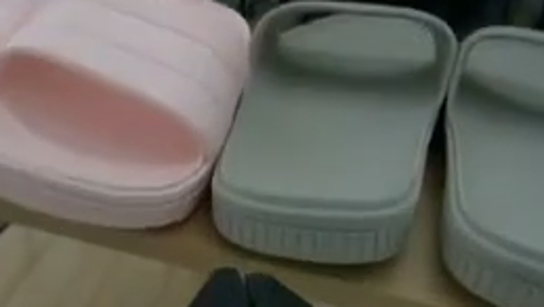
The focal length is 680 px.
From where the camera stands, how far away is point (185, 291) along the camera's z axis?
46.4cm

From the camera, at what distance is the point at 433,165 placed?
1.059 ft

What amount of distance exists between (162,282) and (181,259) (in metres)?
0.217

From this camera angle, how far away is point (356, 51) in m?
0.357

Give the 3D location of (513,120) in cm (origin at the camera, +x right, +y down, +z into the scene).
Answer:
(10.6, -1.4, 32.2)

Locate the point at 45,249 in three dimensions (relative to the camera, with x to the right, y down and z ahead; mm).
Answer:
(-170, 71, 487)

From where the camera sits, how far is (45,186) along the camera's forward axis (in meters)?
0.250

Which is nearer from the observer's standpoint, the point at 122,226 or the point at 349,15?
the point at 122,226

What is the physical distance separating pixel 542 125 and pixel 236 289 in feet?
0.862

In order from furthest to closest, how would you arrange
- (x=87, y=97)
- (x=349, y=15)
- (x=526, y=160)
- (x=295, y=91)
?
(x=349, y=15)
(x=295, y=91)
(x=526, y=160)
(x=87, y=97)

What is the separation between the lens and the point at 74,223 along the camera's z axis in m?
0.263

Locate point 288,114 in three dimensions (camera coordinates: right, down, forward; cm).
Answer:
(0.6, -1.7, 30.8)

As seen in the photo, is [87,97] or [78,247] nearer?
[87,97]

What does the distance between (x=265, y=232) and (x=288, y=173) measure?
0.026 metres

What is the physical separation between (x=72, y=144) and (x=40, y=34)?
4.6 cm

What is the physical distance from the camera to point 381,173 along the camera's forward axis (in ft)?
0.879

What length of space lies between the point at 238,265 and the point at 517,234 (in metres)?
0.098

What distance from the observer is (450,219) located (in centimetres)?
25.3

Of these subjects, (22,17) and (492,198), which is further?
(22,17)

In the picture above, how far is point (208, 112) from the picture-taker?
27.5 cm

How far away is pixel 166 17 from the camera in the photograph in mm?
296

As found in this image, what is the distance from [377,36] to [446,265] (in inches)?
5.81

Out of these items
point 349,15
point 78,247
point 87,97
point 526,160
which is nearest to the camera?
point 87,97
